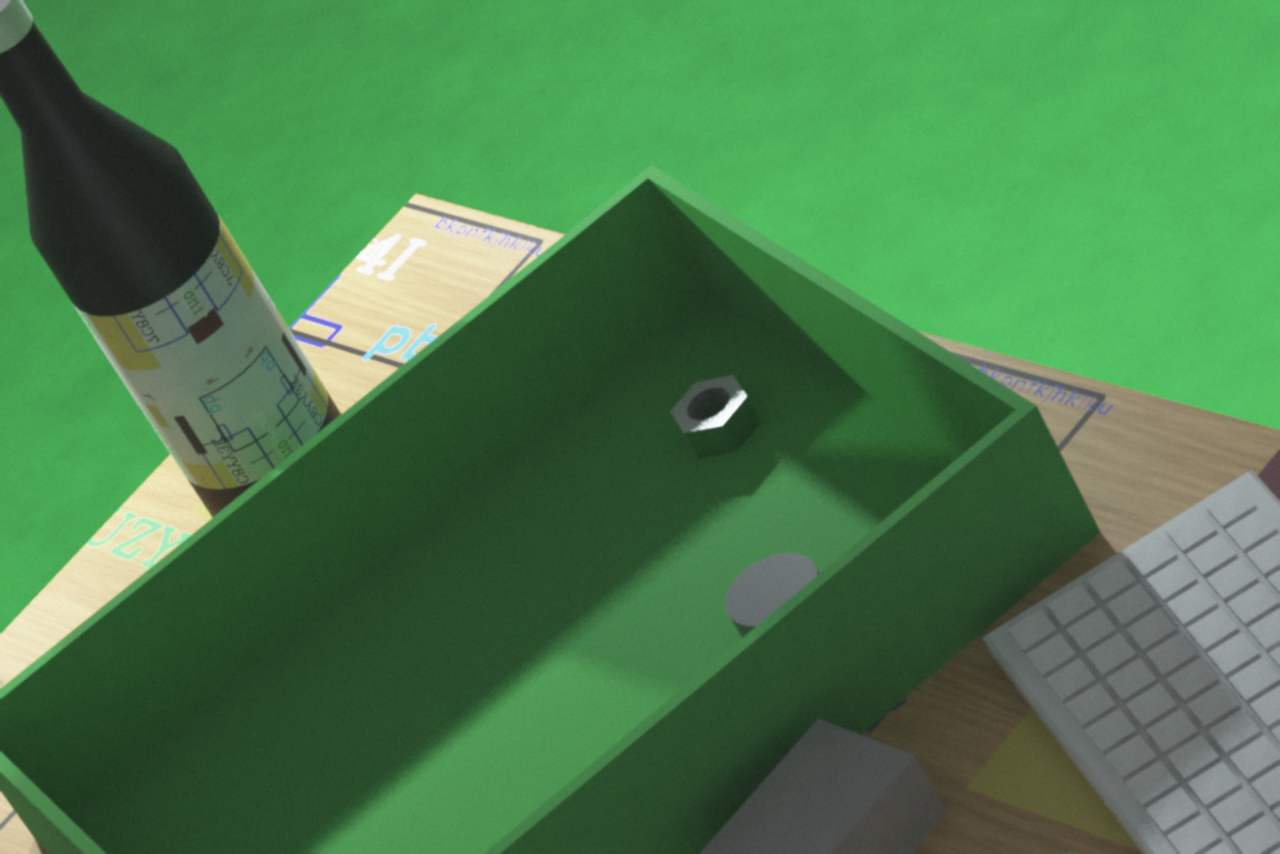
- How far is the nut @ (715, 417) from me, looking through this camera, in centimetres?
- 230 cm
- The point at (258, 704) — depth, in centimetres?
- 232 cm
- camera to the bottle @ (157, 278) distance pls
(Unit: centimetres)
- 230 cm
